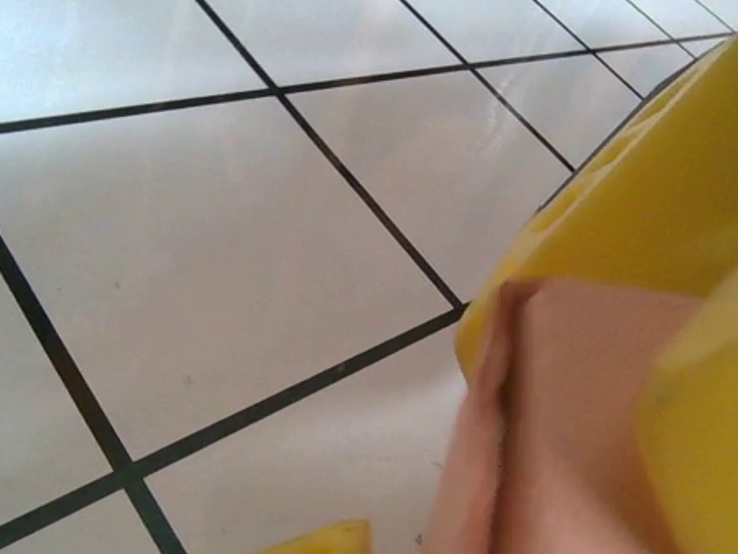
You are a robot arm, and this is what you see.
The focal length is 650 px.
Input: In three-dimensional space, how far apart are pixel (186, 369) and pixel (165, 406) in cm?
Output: 1.1 centimeters
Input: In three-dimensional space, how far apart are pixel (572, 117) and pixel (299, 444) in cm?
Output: 21.1 centimeters
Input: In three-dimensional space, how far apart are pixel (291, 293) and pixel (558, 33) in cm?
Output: 24.9 centimeters
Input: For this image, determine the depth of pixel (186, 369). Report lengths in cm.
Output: 14.7 centimeters
